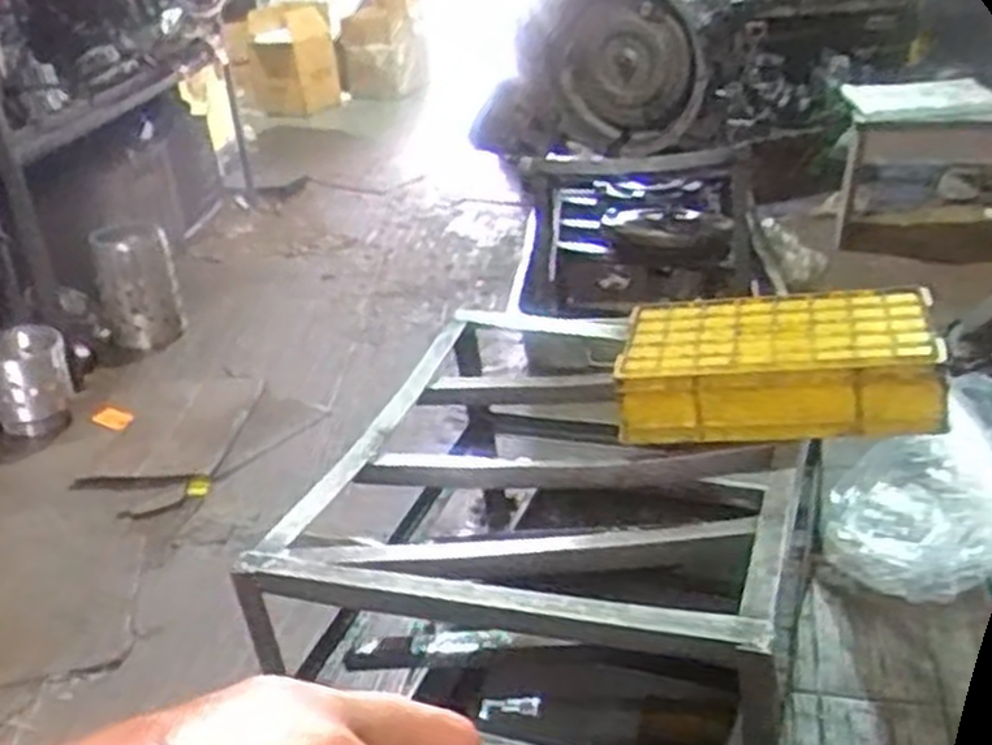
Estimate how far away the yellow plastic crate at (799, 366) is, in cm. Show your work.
Endpoints: (613, 374), (946, 360)
Physical size ~ 40.0 cm
Size in the image = sqrt((946 - 613)**2 + (374 - 360)**2) = 333 px
Focal length ~ 1030 px
Distance = focal length * physical size / size in the image = 1030 * 40.0 / 333 = 123.7 cm
